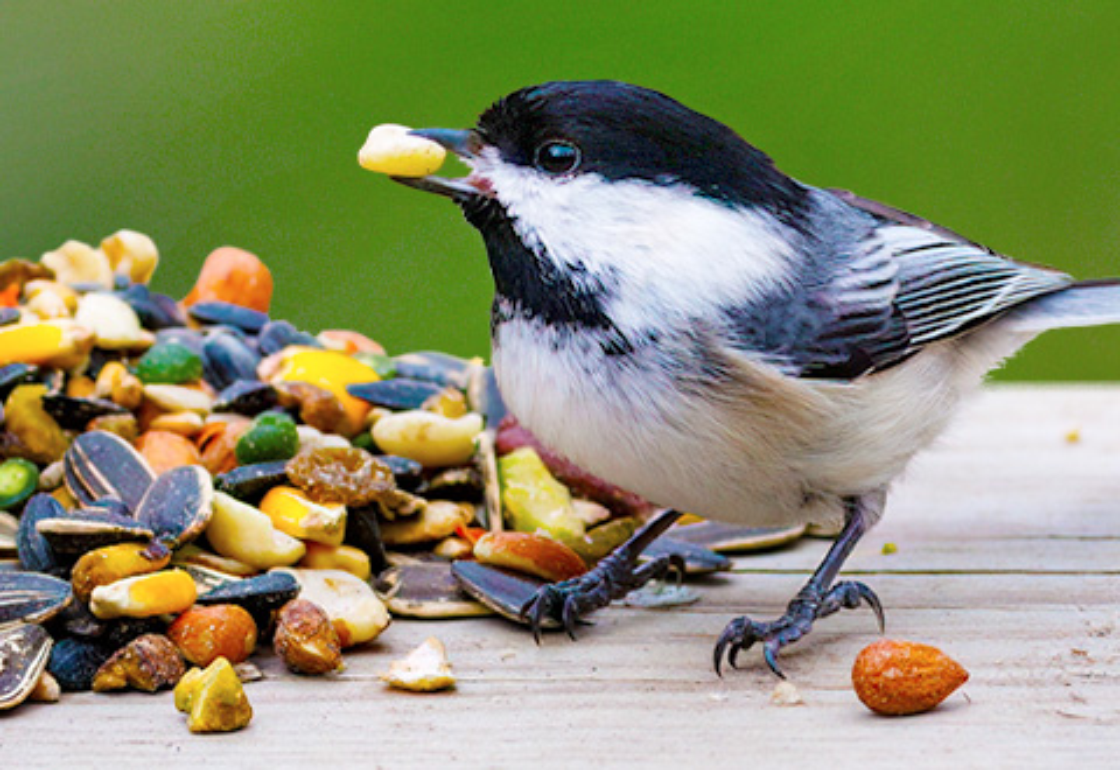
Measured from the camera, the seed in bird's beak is 7 inches away.
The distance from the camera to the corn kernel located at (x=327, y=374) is 8 inches.
